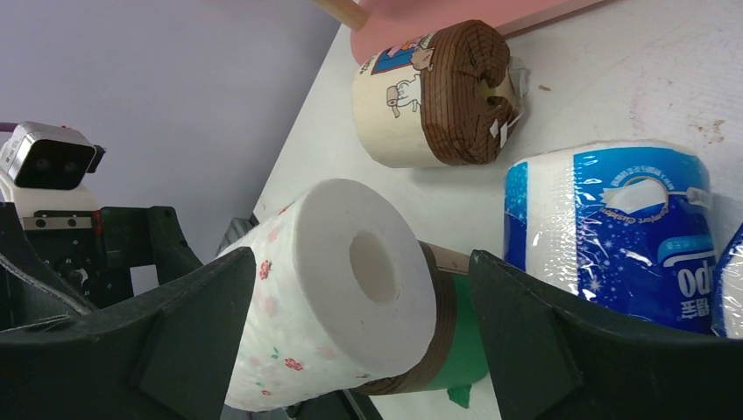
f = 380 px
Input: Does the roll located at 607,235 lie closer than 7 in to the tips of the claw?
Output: Yes
